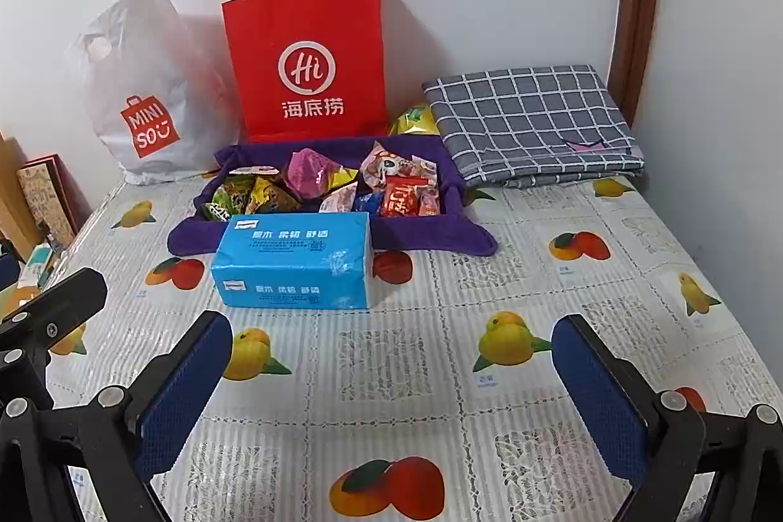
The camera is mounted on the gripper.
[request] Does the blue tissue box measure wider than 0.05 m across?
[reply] Yep
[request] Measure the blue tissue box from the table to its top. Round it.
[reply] It stands 0.06 m high.
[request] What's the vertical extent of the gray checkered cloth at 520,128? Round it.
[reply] I'd say 0.10 m.
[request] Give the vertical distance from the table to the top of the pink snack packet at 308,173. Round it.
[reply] Its top is 0.07 m up.
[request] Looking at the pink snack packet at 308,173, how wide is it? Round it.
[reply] I'd put it at 0.06 m.
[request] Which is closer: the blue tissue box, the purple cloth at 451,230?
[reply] Going with the blue tissue box.
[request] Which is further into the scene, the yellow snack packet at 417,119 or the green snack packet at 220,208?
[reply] The yellow snack packet, I'd say.
